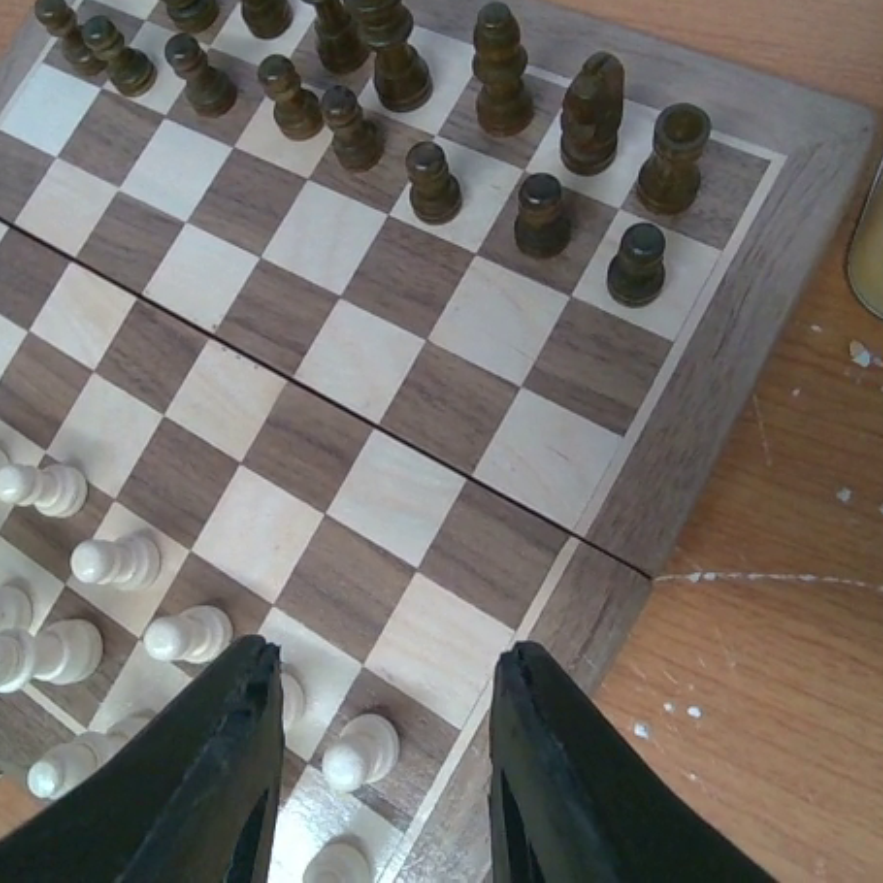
From where the picture was taken, the pale pawn at [196, 635] is about 0.201 meters away.
The dark square at [598, 363] is roughly 0.030 meters across.
Taking depth into account, the pale pawn at [196, 635] and the dark square at [598, 363] are 0.131 meters apart.
